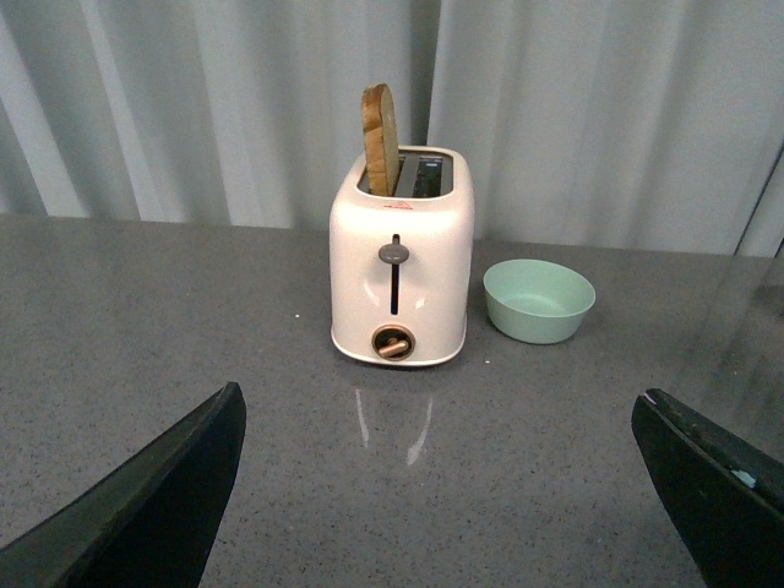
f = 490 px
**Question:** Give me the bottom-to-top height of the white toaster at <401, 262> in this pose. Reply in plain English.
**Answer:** As it sits, the white toaster at <401, 262> is 6.5 inches tall.

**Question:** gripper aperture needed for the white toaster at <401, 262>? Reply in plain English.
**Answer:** A grasp on the white toaster at <401, 262> requires a jaw opening of about 4.7 inches.

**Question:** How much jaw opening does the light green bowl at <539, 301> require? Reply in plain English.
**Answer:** The span of the light green bowl at <539, 301> from edge to edge is 4.4 inches.

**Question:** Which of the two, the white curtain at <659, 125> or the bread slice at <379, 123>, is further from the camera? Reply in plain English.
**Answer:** Out of the white curtain at <659, 125> and the bread slice at <379, 123>, the one further from the camera is the white curtain.

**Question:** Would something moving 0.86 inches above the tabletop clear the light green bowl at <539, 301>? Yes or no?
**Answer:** No

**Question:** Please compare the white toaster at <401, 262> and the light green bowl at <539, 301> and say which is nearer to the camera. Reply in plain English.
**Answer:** From the camera's viewpoint, the closer of the white toaster at <401, 262> and the light green bowl at <539, 301> is the white toaster.

